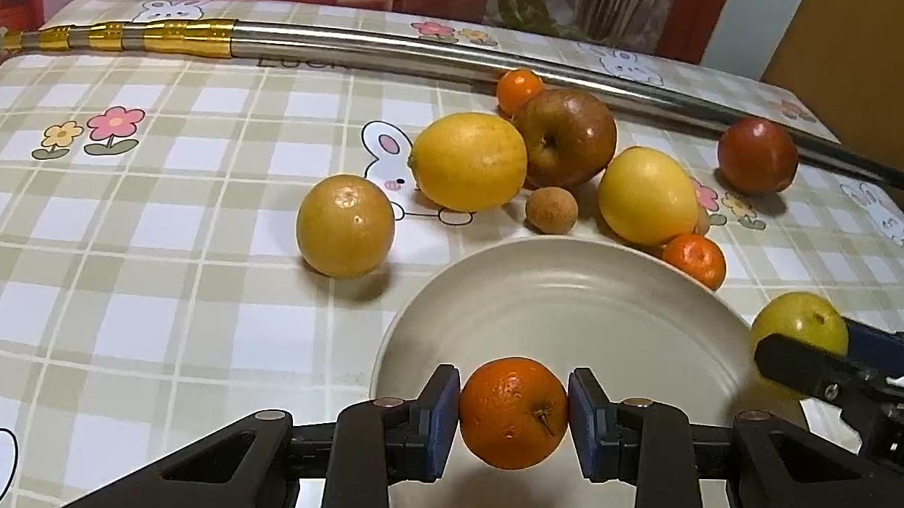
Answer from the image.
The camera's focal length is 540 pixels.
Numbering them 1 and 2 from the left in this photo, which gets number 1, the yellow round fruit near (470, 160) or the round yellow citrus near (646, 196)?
the yellow round fruit
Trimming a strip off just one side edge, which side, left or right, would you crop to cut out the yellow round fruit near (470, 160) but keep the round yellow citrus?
left
